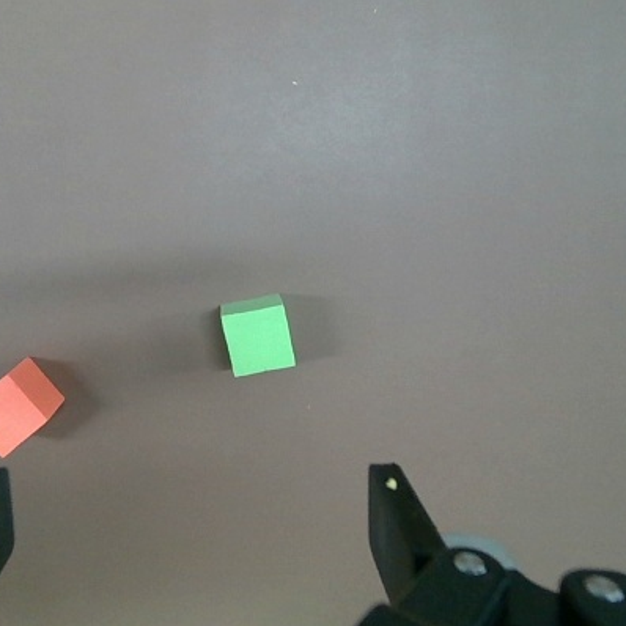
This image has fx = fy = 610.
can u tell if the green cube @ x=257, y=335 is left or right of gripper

It's right for the green cube @ x=257, y=335.

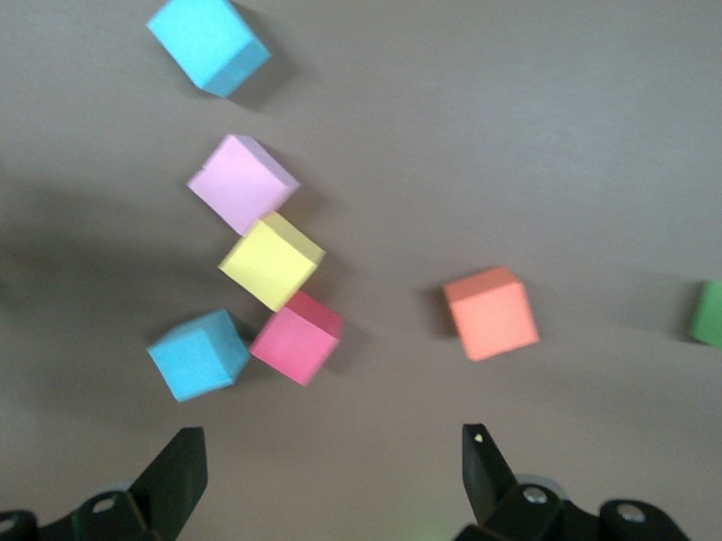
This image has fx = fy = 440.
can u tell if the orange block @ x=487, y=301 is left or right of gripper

It's right for the orange block @ x=487, y=301.

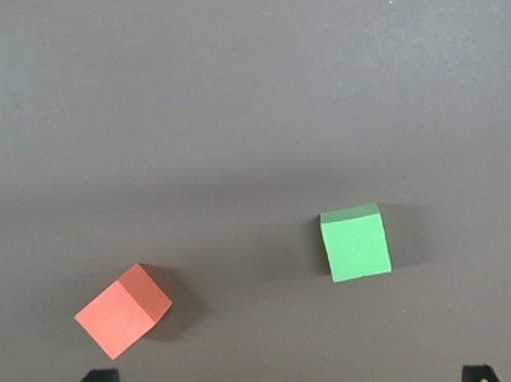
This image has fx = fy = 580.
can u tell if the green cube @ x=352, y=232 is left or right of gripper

It's right for the green cube @ x=352, y=232.

